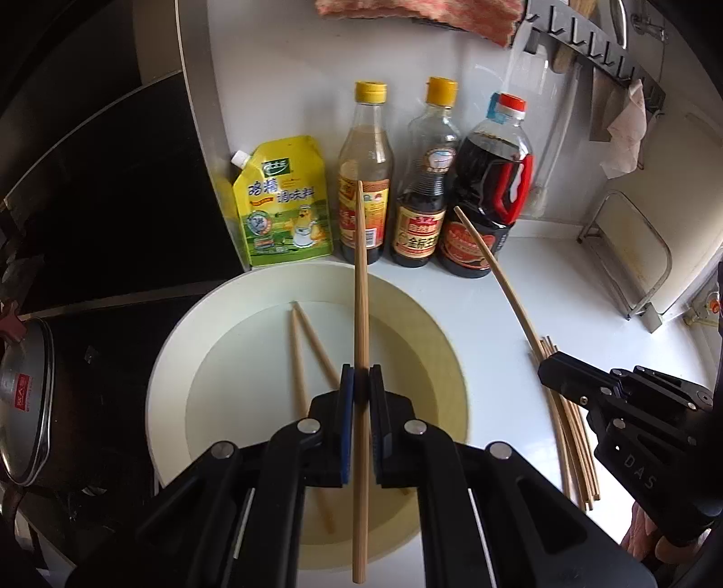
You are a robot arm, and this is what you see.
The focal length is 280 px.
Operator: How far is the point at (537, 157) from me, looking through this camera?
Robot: Maybe 33.7 centimetres.
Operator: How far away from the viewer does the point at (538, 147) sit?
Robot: It's roughly 32.1 centimetres from the lens.
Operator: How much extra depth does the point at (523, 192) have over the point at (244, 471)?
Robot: It's 20.4 centimetres deeper.
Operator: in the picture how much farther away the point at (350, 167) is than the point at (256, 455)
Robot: The point at (350, 167) sits 20.9 centimetres further back.
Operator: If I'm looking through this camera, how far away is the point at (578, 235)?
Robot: It's about 46.5 centimetres away.
